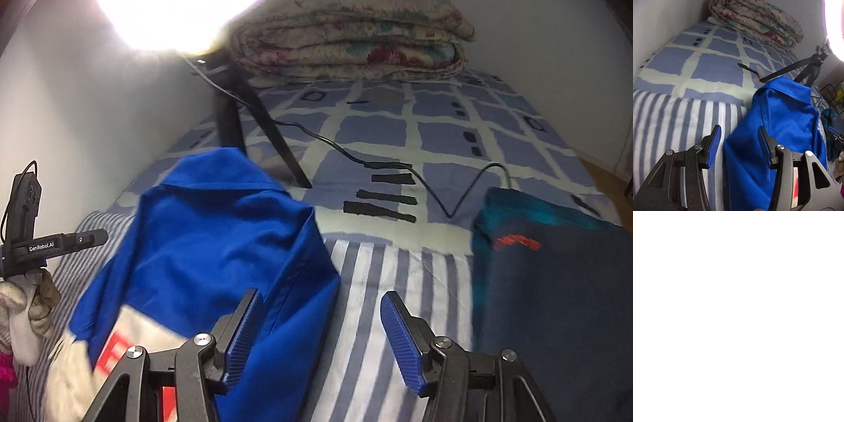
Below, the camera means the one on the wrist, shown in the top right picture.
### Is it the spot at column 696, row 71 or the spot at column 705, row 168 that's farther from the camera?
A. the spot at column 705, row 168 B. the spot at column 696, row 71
B

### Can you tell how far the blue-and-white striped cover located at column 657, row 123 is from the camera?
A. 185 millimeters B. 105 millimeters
B

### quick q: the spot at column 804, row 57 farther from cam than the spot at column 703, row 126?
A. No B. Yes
B

